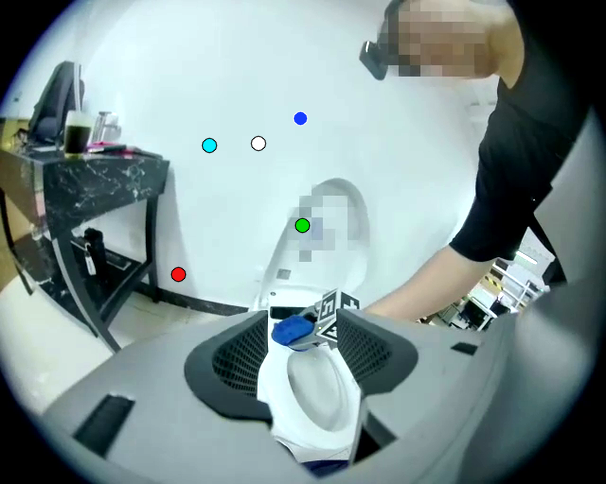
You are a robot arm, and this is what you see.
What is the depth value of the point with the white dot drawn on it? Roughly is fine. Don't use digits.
forty-eight centimetres
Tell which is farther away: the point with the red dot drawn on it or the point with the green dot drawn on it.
the point with the red dot drawn on it
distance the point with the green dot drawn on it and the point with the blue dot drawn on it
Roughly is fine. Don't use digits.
forty-four centimetres
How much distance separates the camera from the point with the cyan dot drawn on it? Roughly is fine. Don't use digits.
forty-five centimetres
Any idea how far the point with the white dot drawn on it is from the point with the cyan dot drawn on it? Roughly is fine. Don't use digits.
twenty centimetres
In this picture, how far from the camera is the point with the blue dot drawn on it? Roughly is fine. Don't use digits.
forty-seven centimetres
